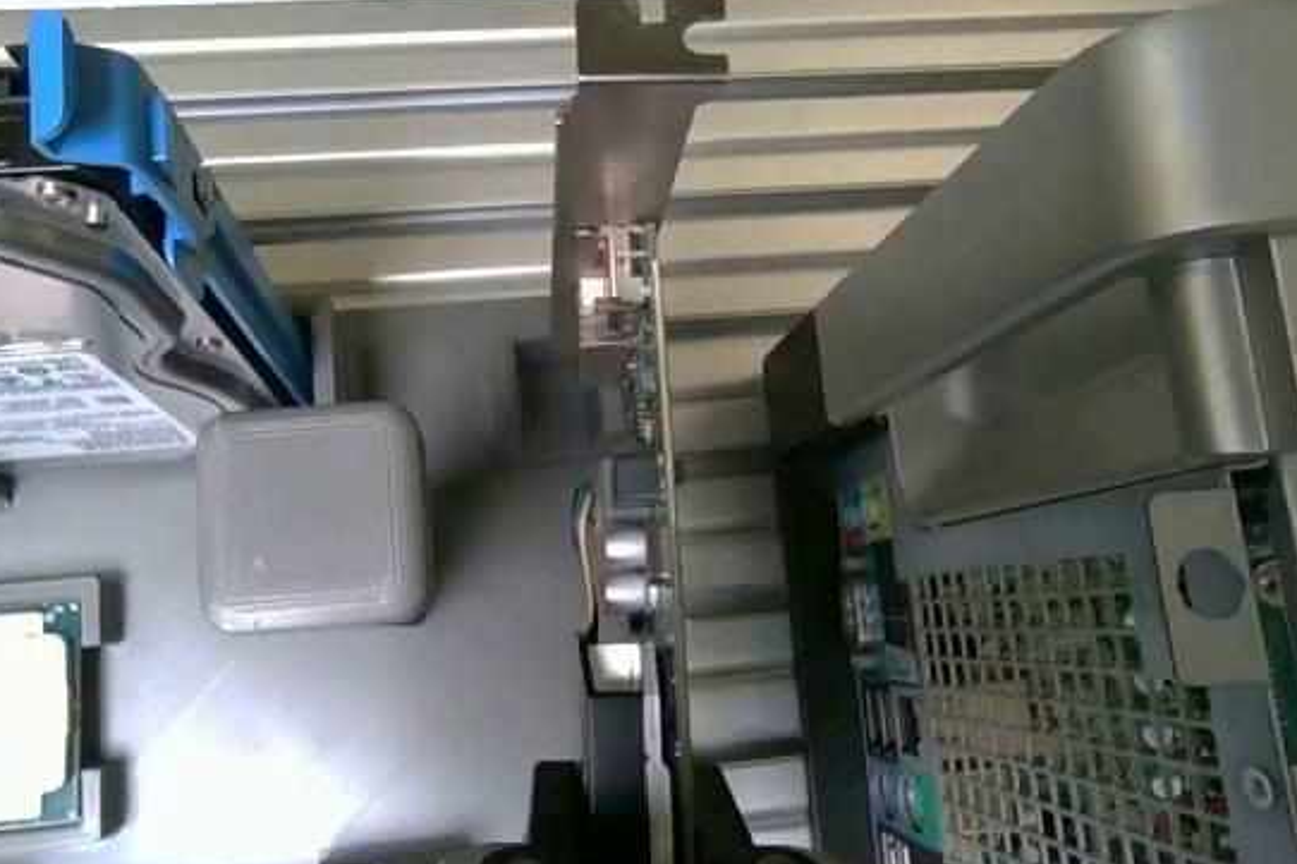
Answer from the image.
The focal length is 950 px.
Q1. To bring the grey block near (309, 515) horizontally closer to the blue caddy, is moving it leftward in the image the wrong way?
A1. no

Q2. Of left or right, which half of the picture lacks the blue caddy?
A2. right

Q3. With y pointing up, when moving the mouse from the grey block near (309, 515) to the blue caddy, is the vertical offset negative or positive?
A3. positive

Q4. If paint floods the photo upward from the bottom, does the grey block near (309, 515) stay clear of it longer than the blue caddy?
A4. no

Q5. For the longest reach from an image edge to the grey block near (309, 515), should the arm enter from the right or left edge?
A5. right

